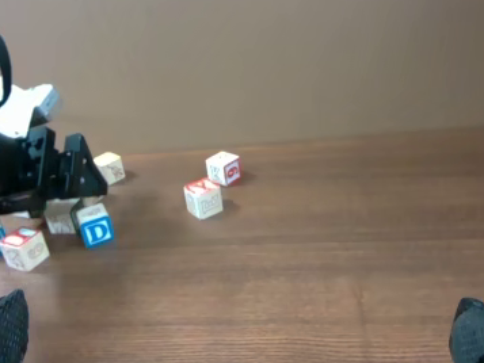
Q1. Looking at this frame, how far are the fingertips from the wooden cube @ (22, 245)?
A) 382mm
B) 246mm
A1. A)

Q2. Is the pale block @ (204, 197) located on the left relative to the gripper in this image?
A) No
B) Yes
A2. B)

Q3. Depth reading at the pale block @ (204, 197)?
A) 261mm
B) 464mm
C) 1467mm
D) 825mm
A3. B)

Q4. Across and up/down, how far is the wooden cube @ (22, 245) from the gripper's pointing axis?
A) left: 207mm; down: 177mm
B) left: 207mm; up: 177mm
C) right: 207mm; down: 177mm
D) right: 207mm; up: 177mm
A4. A)

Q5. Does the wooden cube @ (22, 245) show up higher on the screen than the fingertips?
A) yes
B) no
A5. A)

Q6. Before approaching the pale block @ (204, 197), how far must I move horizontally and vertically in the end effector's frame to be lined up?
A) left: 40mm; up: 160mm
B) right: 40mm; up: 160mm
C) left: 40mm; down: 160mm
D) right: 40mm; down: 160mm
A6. C)

